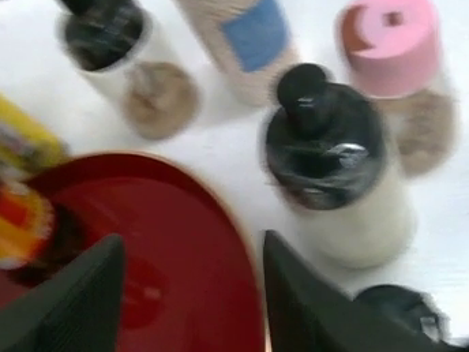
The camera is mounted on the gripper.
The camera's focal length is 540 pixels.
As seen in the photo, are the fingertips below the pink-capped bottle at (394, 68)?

Yes.

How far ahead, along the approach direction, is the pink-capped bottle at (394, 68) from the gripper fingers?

Something like 125mm.

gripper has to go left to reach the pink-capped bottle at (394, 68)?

No

